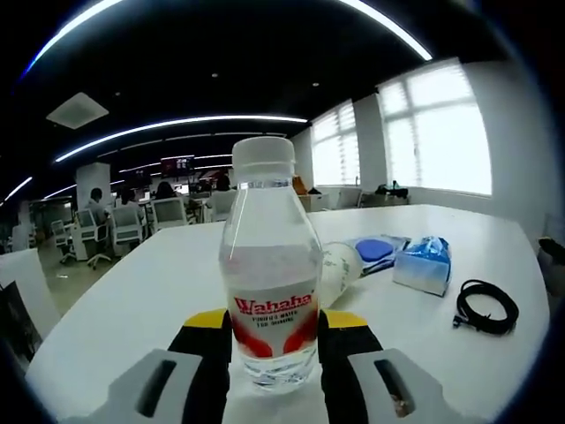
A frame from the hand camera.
the spot at pixel column 357, row 109 vs the spot at pixel column 379, row 283, which is further away
The spot at pixel column 357, row 109.

Relative to the camera, is the spot at pixel column 185, row 260 nearer than the spot at pixel column 237, row 221?
Nope.

How far away does the spot at pixel column 344, row 261 sit from the point where this was shot?
Around 9.2 inches.

Can you tell how far the spot at pixel column 432, row 241 is from the camera?
Around 9.4 inches.

